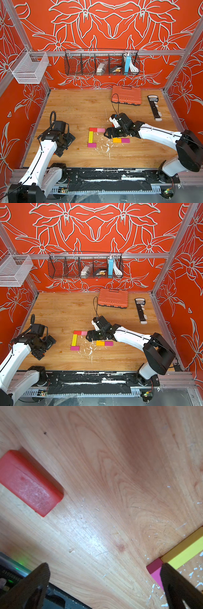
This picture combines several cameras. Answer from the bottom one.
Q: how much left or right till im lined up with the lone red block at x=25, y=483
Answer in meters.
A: Roughly 0.076 m to the left.
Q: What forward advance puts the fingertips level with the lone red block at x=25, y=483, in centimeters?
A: 4.5 cm.
